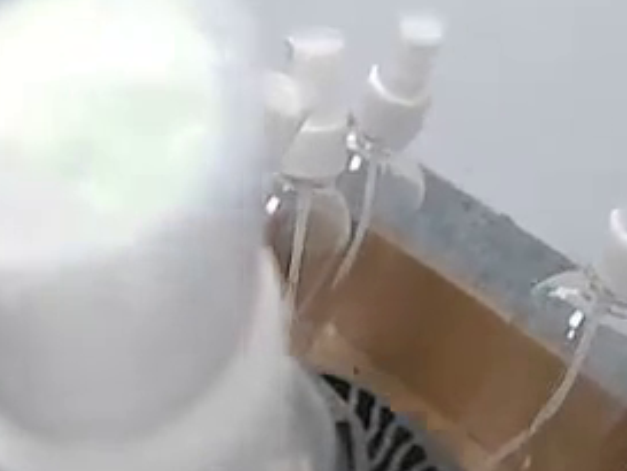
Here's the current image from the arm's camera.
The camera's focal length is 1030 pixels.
The camera is separated from pixel (384,3) by 65 cm.
As far as I can tell, pixel (311,175) is 36 cm from the camera.
The range from the camera to pixel (442,132) is 65 cm.
The photo places pixel (485,421) at a depth of 46 cm.
The range from the camera to pixel (605,51) is 57 cm.
The estimated depth of pixel (561,67) from the camera is 59 cm.
The range from the camera to pixel (570,221) is 61 cm.
The distance of pixel (311,175) from pixel (561,67) is about 27 cm.
